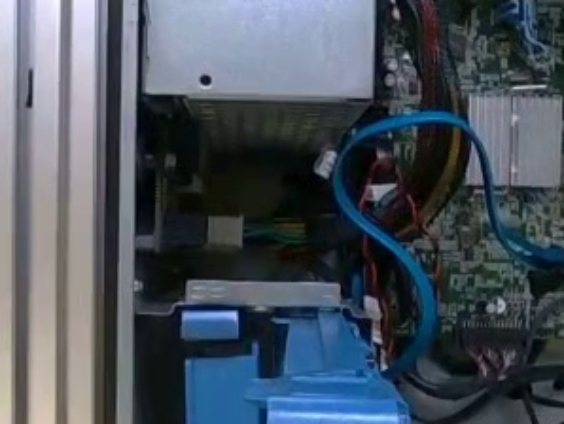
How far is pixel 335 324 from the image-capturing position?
0.202 m

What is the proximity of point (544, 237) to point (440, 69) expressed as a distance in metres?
0.114

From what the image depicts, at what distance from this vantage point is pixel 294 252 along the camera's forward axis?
0.297 metres

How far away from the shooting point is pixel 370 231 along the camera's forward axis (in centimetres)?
25.2

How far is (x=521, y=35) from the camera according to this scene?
0.355m

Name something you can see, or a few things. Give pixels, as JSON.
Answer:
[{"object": "blue disk wire", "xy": [424, 307]}]

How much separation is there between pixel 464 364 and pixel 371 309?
80mm

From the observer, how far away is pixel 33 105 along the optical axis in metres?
0.365

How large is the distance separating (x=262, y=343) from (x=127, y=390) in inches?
1.65

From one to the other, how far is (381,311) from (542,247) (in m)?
0.101

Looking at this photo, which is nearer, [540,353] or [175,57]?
[175,57]

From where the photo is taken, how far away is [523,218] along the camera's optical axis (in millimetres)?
355

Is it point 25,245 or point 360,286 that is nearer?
point 360,286

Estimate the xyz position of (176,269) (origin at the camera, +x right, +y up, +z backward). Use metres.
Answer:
(-0.034, -0.019, -0.242)

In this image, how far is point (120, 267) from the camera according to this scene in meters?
0.195

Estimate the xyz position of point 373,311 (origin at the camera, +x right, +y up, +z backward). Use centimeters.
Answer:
(3.6, -4.0, -29.8)

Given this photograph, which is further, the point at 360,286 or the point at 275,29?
the point at 360,286

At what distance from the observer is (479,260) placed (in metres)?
0.353
